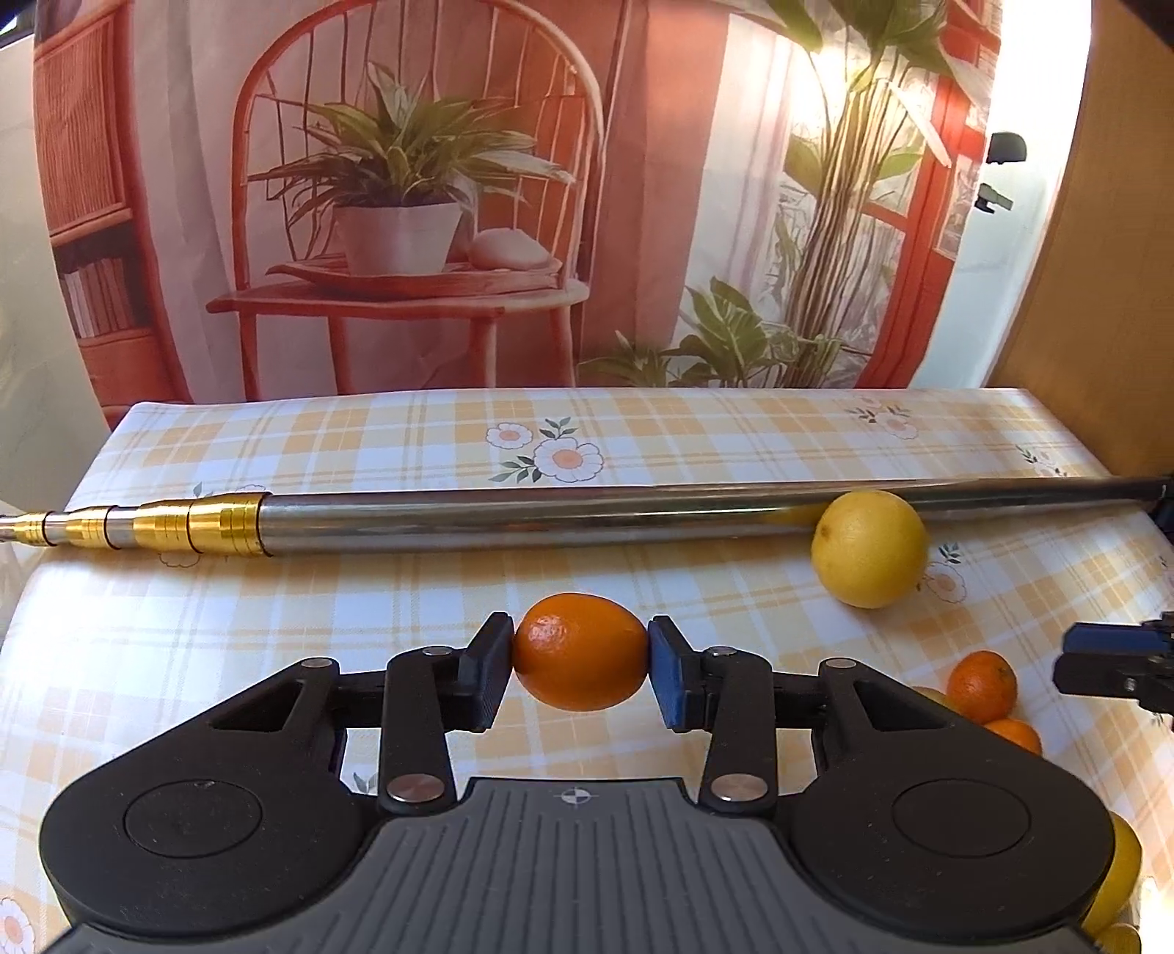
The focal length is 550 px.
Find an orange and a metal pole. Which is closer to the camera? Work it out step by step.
Orange: pixel (580, 650), depth ≈ 12.8 cm
Metal pole: pixel (242, 525), depth ≈ 21.4 cm
Depths: 12.8 < 21.4
Answer: orange
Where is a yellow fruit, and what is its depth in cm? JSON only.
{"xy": [870, 548], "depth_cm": 21.2}
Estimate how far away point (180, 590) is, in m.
0.208
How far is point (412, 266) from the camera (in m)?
0.551
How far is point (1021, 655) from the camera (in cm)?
21.9
